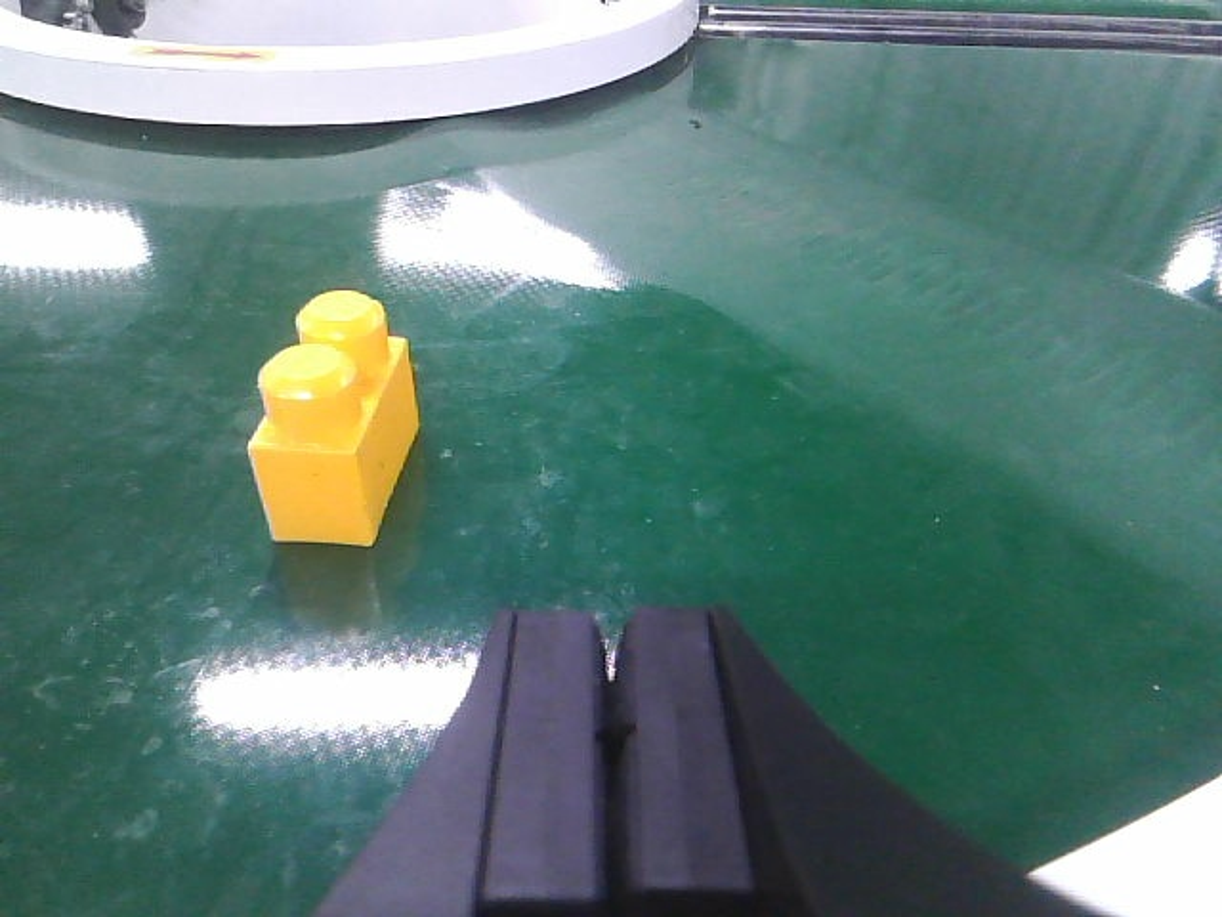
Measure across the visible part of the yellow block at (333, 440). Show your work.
Physical size ~ 7.7 cm
Opposite edges: (327, 542), (343, 291)
Apparent size = sqrt((343 - 327)**2 + (542 - 291)**2) = 252 px
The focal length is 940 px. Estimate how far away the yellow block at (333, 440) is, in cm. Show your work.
Depth = focal length * physical size / apparent size = 940 * 7.7 / 252 = 28.7 cm
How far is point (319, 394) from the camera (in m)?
0.259
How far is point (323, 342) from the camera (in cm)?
27.9
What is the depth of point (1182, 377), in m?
0.375
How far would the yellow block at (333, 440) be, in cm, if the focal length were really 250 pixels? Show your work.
Depth = focal length * physical size / apparent size = 250 * 7.7 / 252 = 7.6 cm
